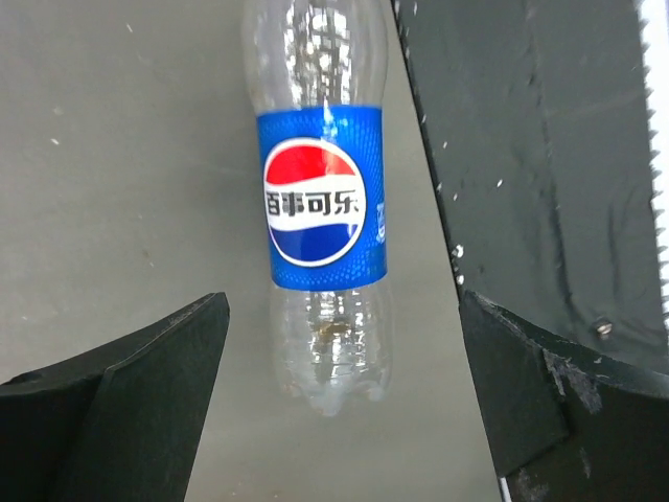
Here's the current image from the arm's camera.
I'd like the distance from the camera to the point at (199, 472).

Its depth is about 0.272 m.

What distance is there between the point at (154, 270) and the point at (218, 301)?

They're about 0.122 m apart.

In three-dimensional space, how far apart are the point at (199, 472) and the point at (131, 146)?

I'd say 0.212 m.

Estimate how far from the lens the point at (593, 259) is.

It's 0.231 m away.

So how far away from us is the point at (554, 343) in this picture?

That's 0.091 m.

